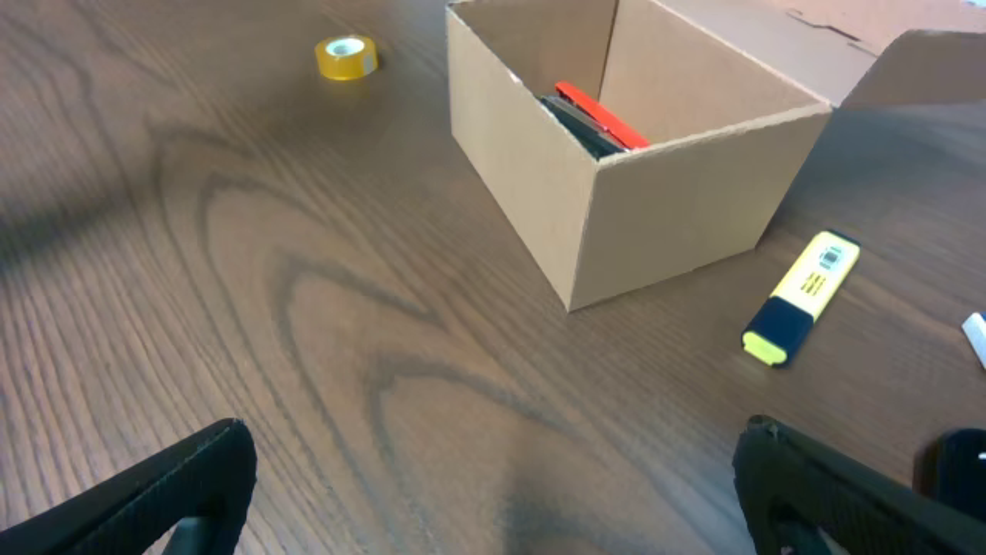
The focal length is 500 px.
### Which direction should the yellow tape roll located at x=344, y=53 be pushed, toward the camera or away from the camera, so it ends up the same distance from the lens as the yellow highlighter located at x=775, y=333?
toward the camera

### Would the lens need a longer focus distance for the yellow highlighter located at x=775, y=333 than for the yellow tape roll located at x=344, y=53?
no

### If this photo were mirrored horizontally, which would appear on the right, the yellow tape roll located at x=344, y=53 or the lid located at x=820, y=40?
the yellow tape roll

### Someone behind the camera is looking at the lid located at x=820, y=40. Which way should they turn their head to see the yellow tape roll located at x=344, y=53, left or right?
left

